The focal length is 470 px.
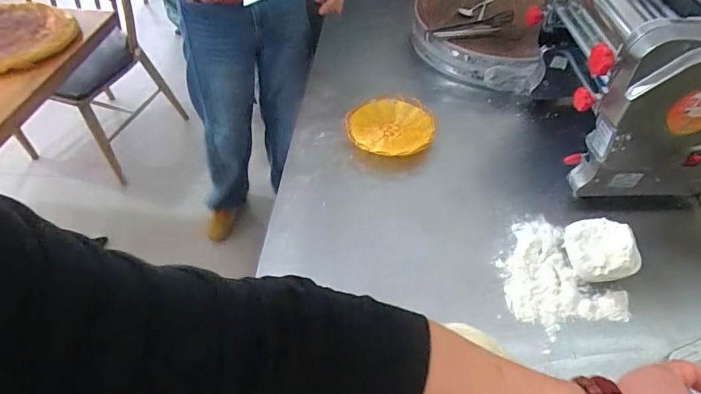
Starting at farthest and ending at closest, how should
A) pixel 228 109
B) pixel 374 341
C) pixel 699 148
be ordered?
pixel 228 109
pixel 699 148
pixel 374 341

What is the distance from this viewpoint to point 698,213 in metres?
0.789

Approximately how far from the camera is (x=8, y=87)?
1.122 meters

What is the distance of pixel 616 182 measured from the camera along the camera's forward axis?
0.788 metres

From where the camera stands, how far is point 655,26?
0.569 m

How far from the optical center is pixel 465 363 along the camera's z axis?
316 mm

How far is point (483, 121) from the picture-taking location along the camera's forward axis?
42.46 inches

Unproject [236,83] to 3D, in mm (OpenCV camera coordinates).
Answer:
(-346, -352, 1468)

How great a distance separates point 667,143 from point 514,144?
13.86 inches

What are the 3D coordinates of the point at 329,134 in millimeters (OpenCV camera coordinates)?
(-41, -131, 978)

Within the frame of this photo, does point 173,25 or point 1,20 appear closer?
point 1,20

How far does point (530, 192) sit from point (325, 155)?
41.6 centimetres

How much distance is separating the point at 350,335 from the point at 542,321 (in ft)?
1.631

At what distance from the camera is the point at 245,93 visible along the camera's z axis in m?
1.541

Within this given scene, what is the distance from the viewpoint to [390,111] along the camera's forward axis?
1.000 metres

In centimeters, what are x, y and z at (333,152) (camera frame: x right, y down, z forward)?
(-3.2, -9.0, 94.2)

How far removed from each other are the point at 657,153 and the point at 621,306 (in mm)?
256

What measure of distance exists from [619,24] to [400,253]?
0.618 metres

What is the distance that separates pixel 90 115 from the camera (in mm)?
1652

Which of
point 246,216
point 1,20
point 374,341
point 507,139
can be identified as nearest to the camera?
point 374,341

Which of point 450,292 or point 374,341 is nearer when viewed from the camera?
point 374,341

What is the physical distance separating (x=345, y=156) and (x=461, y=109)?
14.82 inches

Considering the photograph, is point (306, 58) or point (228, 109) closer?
point (306, 58)
